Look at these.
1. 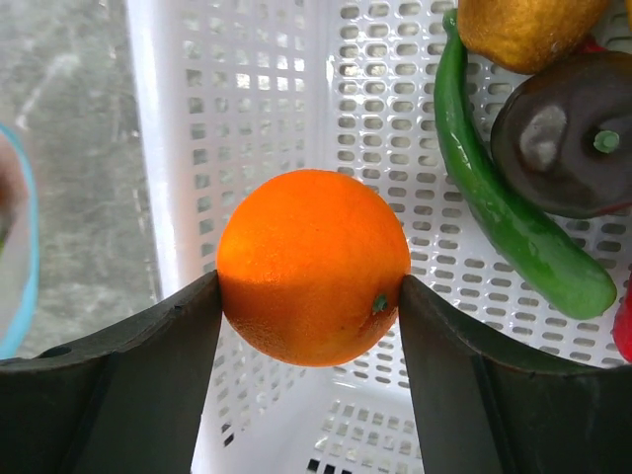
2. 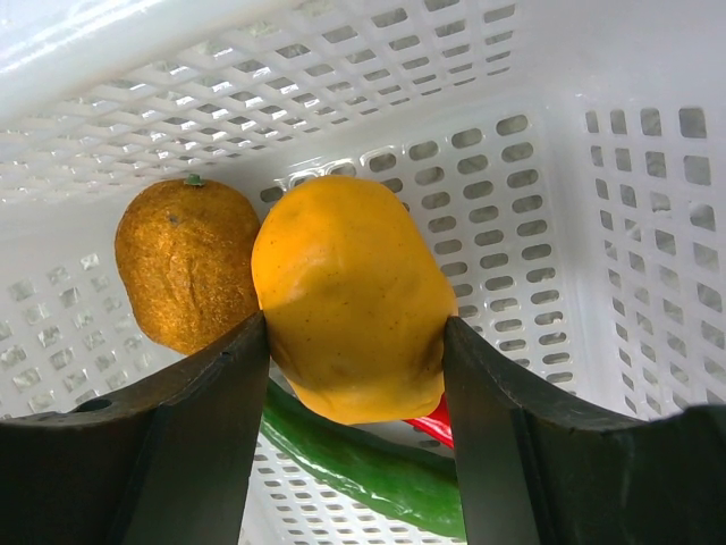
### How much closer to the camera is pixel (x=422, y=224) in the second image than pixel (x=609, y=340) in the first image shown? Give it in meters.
0.038 meters.

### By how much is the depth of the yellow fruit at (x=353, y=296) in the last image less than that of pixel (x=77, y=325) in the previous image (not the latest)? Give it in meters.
0.253 meters.

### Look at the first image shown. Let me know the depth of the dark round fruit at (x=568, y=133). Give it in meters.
Approximately 0.138 meters.

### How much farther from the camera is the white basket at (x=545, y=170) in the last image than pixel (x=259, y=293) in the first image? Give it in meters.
0.030 meters.

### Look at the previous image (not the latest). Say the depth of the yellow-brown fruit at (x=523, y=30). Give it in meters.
Approximately 0.146 meters.

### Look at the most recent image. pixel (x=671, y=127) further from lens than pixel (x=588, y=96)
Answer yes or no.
No.

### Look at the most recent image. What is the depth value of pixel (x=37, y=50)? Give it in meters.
Approximately 0.070 meters.

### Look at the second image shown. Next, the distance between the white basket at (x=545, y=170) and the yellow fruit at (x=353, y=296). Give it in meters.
Approximately 0.084 meters.

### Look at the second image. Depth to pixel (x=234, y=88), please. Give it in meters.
Approximately 0.101 meters.

